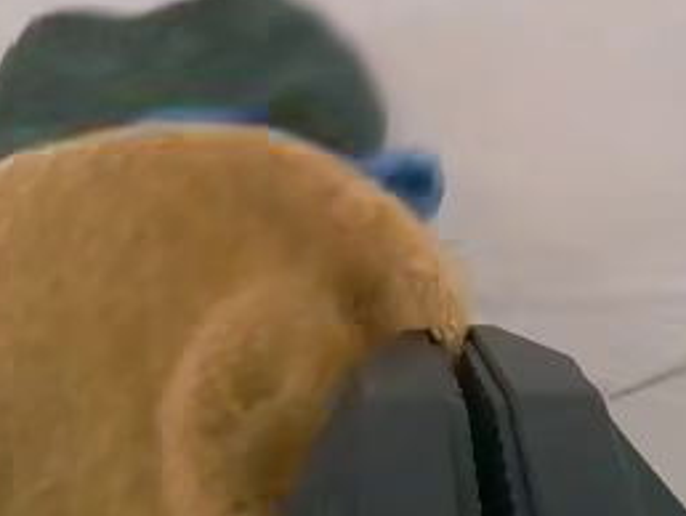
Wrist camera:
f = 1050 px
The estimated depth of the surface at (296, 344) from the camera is 10 centimeters.
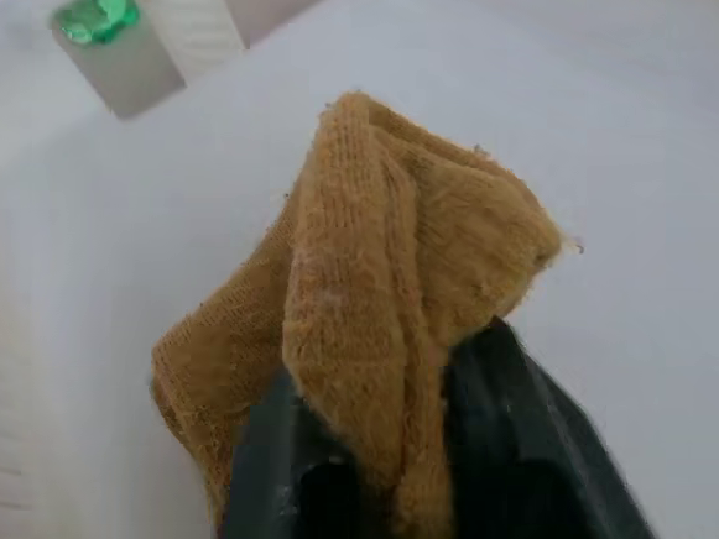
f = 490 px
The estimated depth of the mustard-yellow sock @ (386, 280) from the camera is 6 centimeters.
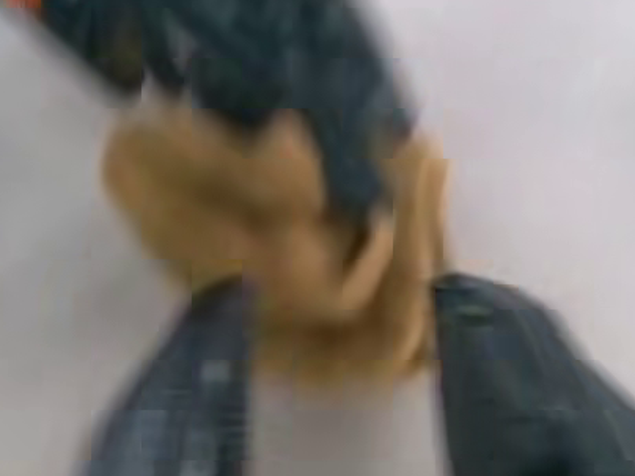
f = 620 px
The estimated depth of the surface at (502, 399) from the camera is 7 centimeters.
